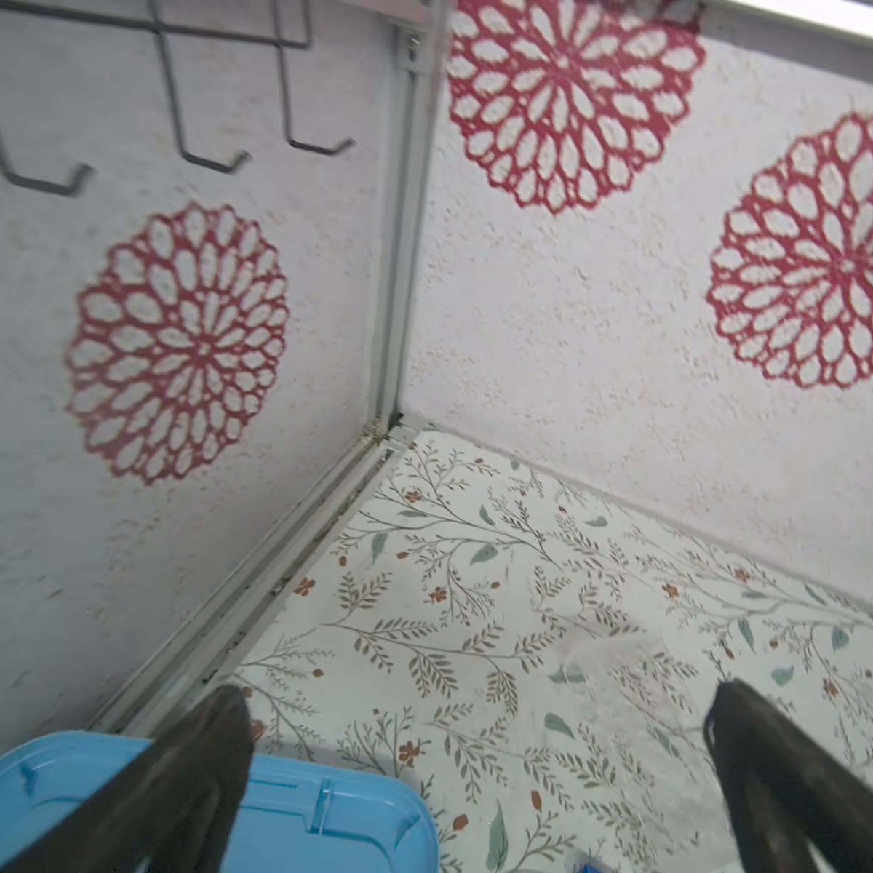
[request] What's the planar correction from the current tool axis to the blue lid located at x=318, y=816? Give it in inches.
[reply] The gripper should go 3.6 inches to the left and 8.4 inches down.
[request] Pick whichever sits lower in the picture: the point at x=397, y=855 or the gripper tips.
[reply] In the picture, the point at x=397, y=855 appears lower than the gripper tips.
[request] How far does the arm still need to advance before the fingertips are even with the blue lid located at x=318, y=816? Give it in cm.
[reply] Estimated 9.4 centimeters.
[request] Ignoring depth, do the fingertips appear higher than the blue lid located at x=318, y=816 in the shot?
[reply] Yes.
